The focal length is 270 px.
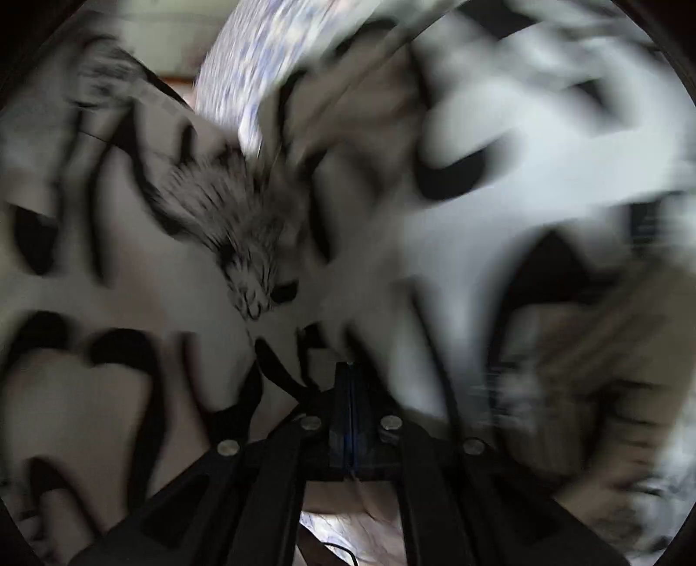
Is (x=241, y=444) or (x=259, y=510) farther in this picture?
(x=241, y=444)

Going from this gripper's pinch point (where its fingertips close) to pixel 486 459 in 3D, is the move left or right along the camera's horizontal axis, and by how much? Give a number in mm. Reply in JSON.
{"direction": "right", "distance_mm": 38}

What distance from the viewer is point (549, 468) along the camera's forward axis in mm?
67

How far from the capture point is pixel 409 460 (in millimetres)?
62

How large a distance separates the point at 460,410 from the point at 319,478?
0.063m

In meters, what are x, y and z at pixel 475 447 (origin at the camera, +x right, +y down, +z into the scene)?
(0.038, 0.044, 0.064)

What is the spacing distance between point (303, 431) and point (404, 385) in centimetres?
5.3

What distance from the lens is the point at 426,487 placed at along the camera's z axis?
0.052 m

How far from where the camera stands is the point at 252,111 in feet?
0.854

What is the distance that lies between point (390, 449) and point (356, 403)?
0.024m

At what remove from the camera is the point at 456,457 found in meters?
0.065

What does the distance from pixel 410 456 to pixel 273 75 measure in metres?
0.345

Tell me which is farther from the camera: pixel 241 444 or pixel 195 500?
pixel 241 444

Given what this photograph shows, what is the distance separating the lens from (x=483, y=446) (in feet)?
0.211

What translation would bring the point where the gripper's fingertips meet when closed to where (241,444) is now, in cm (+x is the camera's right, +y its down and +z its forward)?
(-3.4, 0.8, -6.1)

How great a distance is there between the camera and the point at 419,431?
74 mm

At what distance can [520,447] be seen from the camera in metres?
0.079

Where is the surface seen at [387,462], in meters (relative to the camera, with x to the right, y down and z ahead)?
(0.011, 0.048, 0.067)

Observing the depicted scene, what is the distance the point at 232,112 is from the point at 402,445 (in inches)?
19.66

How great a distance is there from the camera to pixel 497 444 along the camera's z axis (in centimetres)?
8.6

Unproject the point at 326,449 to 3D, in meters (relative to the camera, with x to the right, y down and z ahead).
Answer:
(-0.007, 0.047, 0.073)

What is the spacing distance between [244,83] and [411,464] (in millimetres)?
488

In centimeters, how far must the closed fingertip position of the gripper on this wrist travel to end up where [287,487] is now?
7.9
